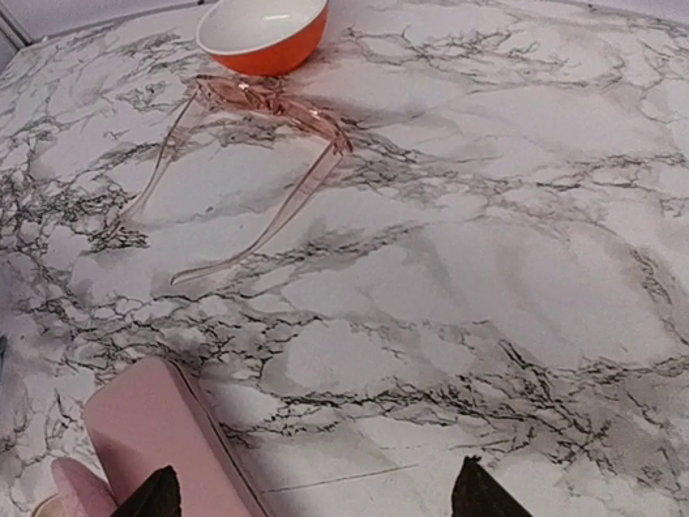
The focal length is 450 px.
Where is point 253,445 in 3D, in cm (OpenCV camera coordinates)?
(-5.0, 10.6, 23.7)

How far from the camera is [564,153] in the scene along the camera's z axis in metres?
0.280

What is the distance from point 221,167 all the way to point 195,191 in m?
0.027

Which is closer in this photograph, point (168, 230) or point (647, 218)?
point (647, 218)

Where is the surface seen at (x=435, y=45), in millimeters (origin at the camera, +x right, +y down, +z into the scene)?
(80, -182, 352)

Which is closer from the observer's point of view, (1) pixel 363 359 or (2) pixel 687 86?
(1) pixel 363 359

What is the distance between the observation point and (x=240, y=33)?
1.209 feet

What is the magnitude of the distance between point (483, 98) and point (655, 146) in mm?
136

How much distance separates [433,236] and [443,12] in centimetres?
24.0

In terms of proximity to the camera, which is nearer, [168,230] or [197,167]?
[168,230]

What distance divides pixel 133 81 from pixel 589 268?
46.3cm

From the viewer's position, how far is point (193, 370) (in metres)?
0.265

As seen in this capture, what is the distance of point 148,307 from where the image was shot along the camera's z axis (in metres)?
0.293

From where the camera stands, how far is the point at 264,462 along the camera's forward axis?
232 mm

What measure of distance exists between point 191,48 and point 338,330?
0.355 m

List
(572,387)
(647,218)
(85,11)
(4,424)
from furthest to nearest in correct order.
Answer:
(85,11) → (4,424) → (647,218) → (572,387)

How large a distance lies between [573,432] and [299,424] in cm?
15.0

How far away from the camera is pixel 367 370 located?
24.5 centimetres

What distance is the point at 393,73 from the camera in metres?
0.345

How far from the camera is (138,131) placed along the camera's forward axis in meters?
0.385

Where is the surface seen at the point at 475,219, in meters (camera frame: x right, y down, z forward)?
(0.082, -0.024, 0.272)

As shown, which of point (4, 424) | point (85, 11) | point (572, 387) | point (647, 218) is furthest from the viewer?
point (85, 11)

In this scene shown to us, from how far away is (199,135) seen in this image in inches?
14.17
